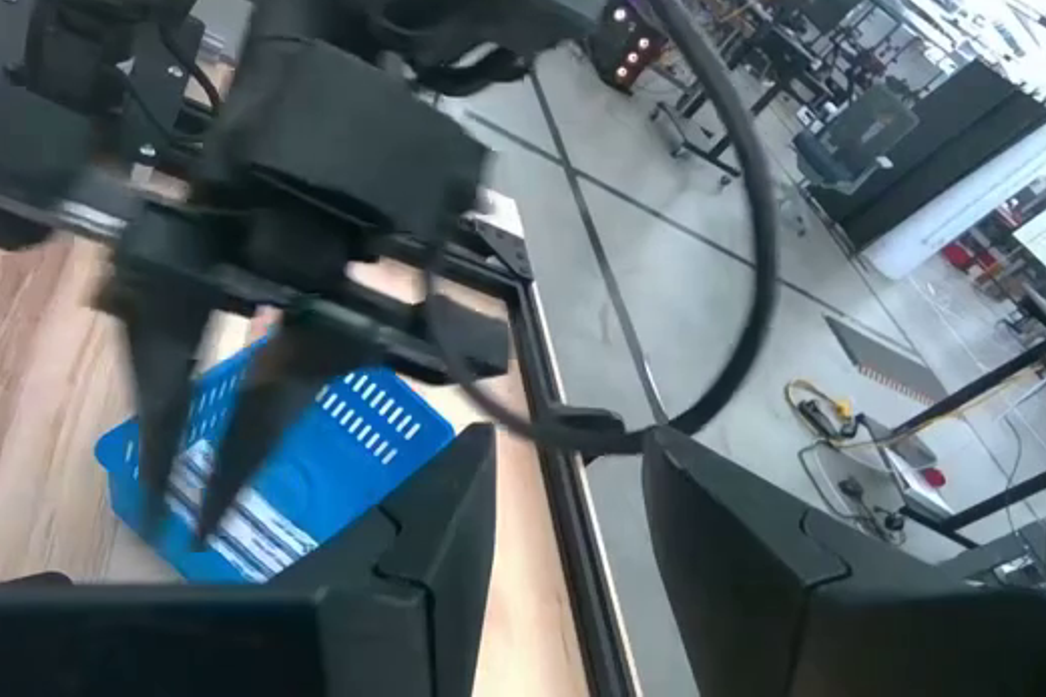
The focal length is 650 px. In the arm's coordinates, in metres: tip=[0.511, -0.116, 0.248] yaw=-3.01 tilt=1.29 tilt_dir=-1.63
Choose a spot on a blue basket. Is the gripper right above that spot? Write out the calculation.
Blue basket: at (362, 438)
Spot straight below the gripper: below the image
Offset right in the image ~ 0.040 m
Offset up in the image ~ 0.195 m
Image right, in the arm's axes = (cos(yaw), sin(yaw)) = (cos(-3.01), sin(-3.01)) = (-0.991, -0.131)
Image up, in the arm's axes = (-sin(yaw), cos(yaw)) = (0.131, -0.991)
Move = offset right * image right + offset up * image up = 0.040 * (-0.991, -0.131) + 0.195 * (0.131, -0.991) = (-0.014, -0.198) m
Goal = tip + move = (0.511, -0.116) + (-0.014, -0.198) = (0.497, -0.314) m
Distance to move = sqrt((-0.014)**2 + (-0.198)**2) = 0.198 m
Lined up (within 0.02 m)? 0.198 >= 0.02, so no
